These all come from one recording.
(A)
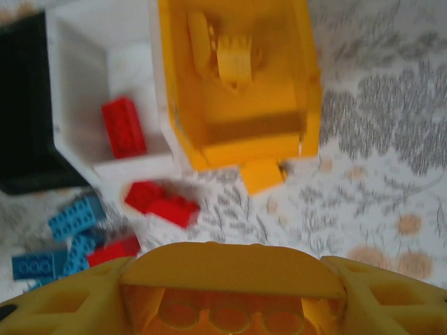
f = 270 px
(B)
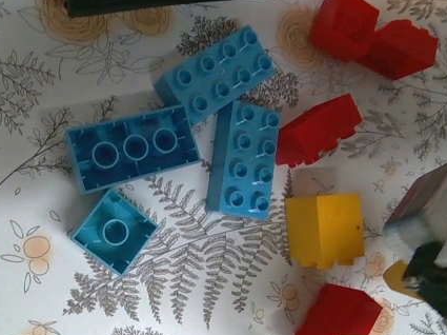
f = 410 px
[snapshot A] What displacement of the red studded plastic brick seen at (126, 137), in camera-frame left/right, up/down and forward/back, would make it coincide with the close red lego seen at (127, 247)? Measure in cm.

0.2 cm to the right; 12.1 cm down; 0.3 cm back.

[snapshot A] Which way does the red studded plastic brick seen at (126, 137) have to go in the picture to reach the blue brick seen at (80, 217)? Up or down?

Down.

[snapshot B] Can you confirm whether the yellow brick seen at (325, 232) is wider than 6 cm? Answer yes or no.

No.

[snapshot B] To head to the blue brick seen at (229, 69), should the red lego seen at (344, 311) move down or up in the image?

Up.

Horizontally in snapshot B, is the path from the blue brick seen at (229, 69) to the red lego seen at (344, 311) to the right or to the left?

Right.

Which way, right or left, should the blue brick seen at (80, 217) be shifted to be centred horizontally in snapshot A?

Right.

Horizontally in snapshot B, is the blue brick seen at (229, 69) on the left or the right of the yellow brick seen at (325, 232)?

Left.

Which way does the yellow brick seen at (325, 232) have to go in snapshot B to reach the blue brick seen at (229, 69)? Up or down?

Up.

